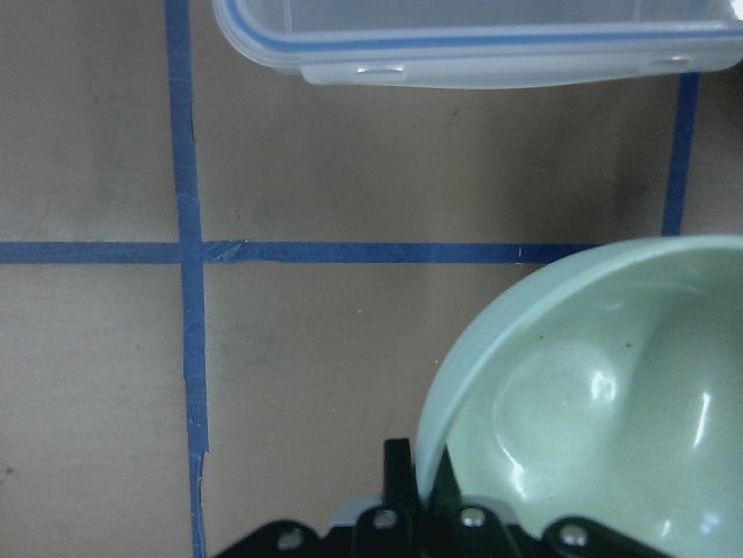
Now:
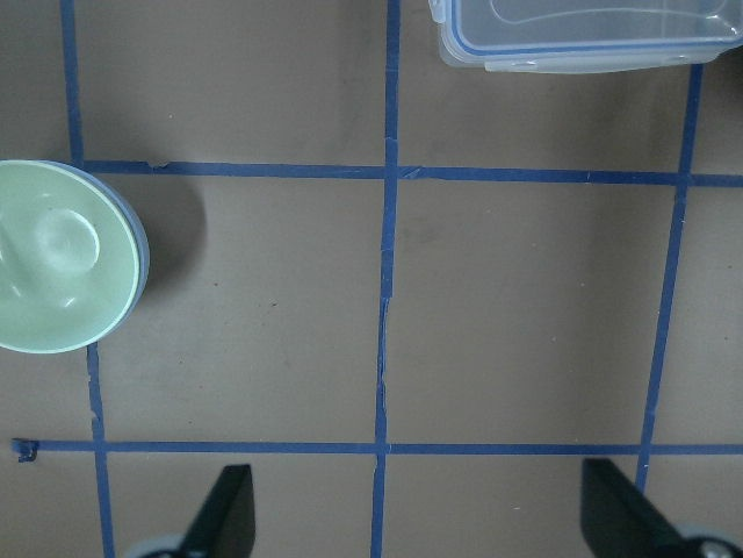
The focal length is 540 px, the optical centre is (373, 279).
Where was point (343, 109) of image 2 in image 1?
[97, 147]
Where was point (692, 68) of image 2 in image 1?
[681, 78]
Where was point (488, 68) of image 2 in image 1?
[309, 77]
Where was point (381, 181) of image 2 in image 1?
[175, 267]
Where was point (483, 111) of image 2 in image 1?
[343, 149]
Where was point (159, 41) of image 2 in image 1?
out of view
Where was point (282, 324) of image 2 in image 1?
[25, 502]
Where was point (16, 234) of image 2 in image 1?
out of view
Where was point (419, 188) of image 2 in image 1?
[242, 278]
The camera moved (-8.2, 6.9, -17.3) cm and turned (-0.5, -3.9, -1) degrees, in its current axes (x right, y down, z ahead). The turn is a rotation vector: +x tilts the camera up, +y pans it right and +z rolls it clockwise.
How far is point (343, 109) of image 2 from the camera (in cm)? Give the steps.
Match in image 1: (97, 147)
Lens distortion: small
Corrected for the turn = (97, 147) rotated by (0.5, 3.9, 1) degrees = (144, 142)
Parallax in x = 144 − 343 = -199 px
Pixels from centre = 144 − 373 = -229 px
Depth = (focal length × move right − pixels from centre × move ahead) ÷ parallax = (540 × (-8.2) − (-229) × (-17.3)) ÷ (-199) = (-4428 − 3961.7) ÷ (-199) = -8389.7 ÷ (-199) = 42.2 cm
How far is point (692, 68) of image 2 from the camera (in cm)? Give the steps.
Match in image 1: (681, 78)
Lens distortion: small
Corrected for the turn = (681, 78) rotated by (0.5, 3.9, 1) degrees = (737, 70)
Parallax in x = 737 − 692 = 45 px
Pixels from centre = 737 − 373 = 364 px
Depth = (focal length × move right − pixels from centre × move ahead) ÷ parallax = (540 × (-8.2) − 364 × (-17.3)) ÷ 45 = (-4428 − (-6297.2)) ÷ 45 = 1869.2 ÷ 45 = 41.5 cm
